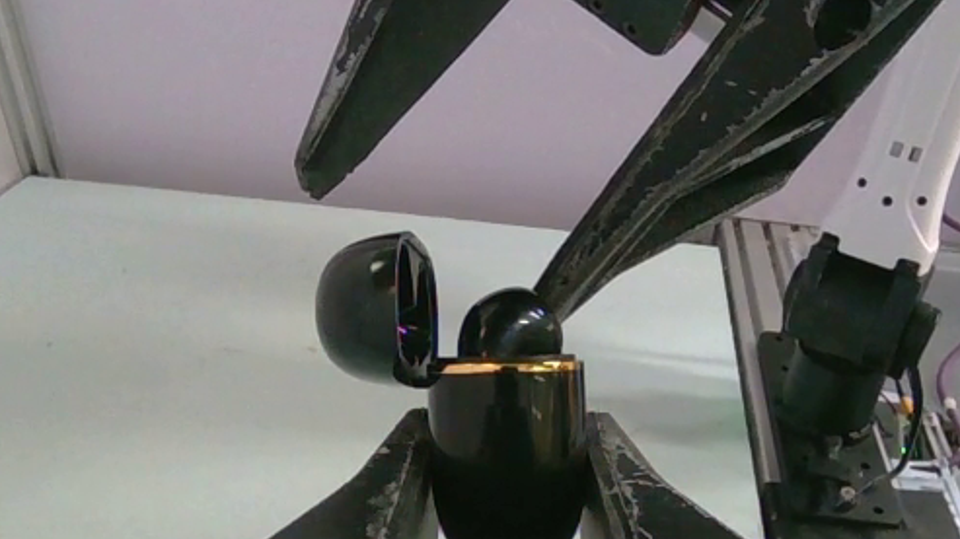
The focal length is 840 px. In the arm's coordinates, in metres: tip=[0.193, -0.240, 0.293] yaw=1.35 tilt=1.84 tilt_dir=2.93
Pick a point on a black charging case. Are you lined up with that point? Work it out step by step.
Black charging case: at (509, 479)
Going straight down, the gripper lands: below the image
Error right in the image ≈ -0.001 m
Error up in the image ≈ -0.032 m (as if seen from straight overhead; perspective puts the point's pixel above the landing spot)
Image right, in the arm's axes = (cos(yaw), sin(yaw)) = (cos(1.35), sin(1.35)) = (0.219, 0.976)
Image up, in the arm's axes = (-sin(yaw), cos(yaw)) = (-0.976, 0.219)
Move = error right × image right + error up × image up = -0.001 × (0.219, 0.976) + (-0.032) × (-0.976, 0.219) = (0.031, -0.008) m
Goal = tip + move = (0.193, -0.240) + (0.031, -0.008) = (0.224, -0.248) m
Distance to move = √(0.031² + (-0.008)²) = 0.032 m
Lined up (within 0.02 m)? 0.032 ≥ 0.02, so no
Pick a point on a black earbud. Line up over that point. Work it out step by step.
Black earbud: at (509, 327)
Going straight down, the gripper lands: below the image
Error right in the image ≈ -0.002 m
Error up in the image ≈ -0.016 m (as if seen from straight overhead; perspective puts the point's pixel above the landing spot)
Image right, in the arm's axes = (cos(yaw), sin(yaw)) = (cos(1.35), sin(1.35)) = (0.219, 0.976)
Image up, in the arm's axes = (-sin(yaw), cos(yaw)) = (-0.976, 0.219)
Move = error right × image right + error up × image up = -0.002 × (0.219, 0.976) + (-0.016) × (-0.976, 0.219) = (0.015, -0.005) m
Goal = tip + move = (0.193, -0.240) + (0.015, -0.005) = (0.208, -0.245) m
Distance to move = √(0.015² + (-0.005)²) = 0.016 m
Lined up before moving (within 0.02 m)? 0.016 < 0.02, so yes
